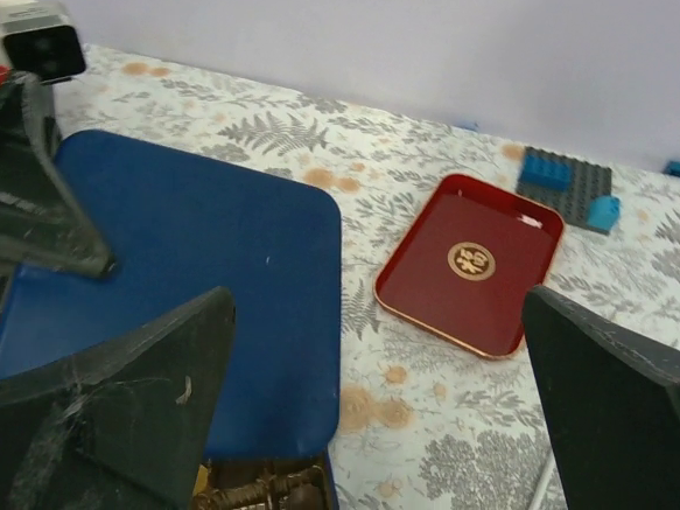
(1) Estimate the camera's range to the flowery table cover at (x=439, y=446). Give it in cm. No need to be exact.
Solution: 46
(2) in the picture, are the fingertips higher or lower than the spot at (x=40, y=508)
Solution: higher
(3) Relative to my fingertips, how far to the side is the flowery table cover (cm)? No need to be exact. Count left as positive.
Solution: -5
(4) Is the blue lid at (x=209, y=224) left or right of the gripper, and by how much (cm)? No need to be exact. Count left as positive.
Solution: +10
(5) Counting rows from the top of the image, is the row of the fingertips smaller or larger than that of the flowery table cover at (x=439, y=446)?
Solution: smaller
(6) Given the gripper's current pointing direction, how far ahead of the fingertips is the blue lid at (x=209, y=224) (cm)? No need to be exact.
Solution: 12
